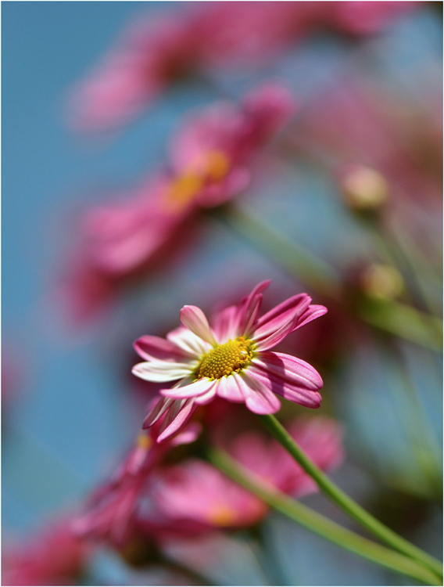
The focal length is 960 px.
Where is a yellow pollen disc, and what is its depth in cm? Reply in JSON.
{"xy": [226, 358], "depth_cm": 17.0}
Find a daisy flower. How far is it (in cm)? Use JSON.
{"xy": [230, 361], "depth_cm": 16.9}
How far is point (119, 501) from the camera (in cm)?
19.4
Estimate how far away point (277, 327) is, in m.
0.167
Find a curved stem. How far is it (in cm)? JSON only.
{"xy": [346, 500], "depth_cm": 16.5}
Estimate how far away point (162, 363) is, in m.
0.172
